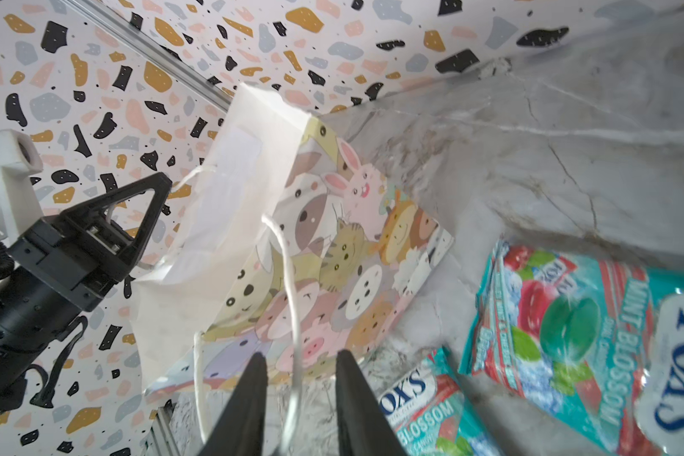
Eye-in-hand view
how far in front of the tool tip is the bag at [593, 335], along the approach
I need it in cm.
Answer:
8.2
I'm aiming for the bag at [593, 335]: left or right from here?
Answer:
right
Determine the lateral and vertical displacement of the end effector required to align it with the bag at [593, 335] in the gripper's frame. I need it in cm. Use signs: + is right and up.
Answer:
(21.7, -8.7)
